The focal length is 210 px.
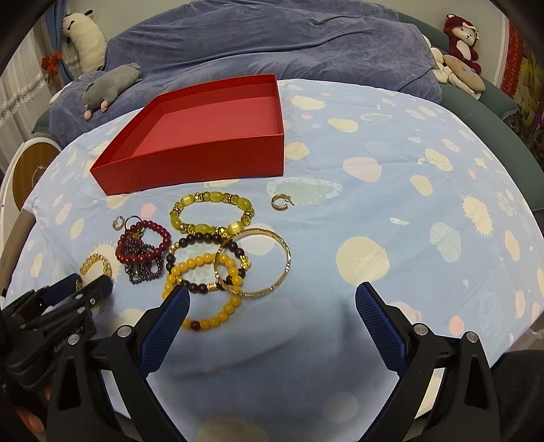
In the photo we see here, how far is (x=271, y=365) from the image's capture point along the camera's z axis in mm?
118

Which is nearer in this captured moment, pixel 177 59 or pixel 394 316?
pixel 394 316

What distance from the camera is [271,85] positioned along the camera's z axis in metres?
0.324

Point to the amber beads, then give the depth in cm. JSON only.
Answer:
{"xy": [204, 289], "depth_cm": 14.7}

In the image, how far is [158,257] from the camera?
0.163 meters

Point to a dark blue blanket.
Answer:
(272, 44)

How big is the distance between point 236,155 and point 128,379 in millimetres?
189

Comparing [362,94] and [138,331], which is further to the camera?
[362,94]

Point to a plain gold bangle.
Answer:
(253, 264)

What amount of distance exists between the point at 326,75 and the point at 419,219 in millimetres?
843

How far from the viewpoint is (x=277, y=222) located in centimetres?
18.2

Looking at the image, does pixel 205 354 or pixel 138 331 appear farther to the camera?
pixel 205 354

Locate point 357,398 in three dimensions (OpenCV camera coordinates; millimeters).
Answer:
(56, 114, 98)

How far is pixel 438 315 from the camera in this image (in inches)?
4.78

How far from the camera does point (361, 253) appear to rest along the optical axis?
0.530 ft

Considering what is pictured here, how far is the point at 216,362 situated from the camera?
0.391 feet

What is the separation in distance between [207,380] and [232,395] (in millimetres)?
20

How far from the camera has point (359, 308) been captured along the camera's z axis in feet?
0.361

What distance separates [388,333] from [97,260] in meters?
0.258

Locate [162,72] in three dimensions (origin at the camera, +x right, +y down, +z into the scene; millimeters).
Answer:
(-686, -960, 895)
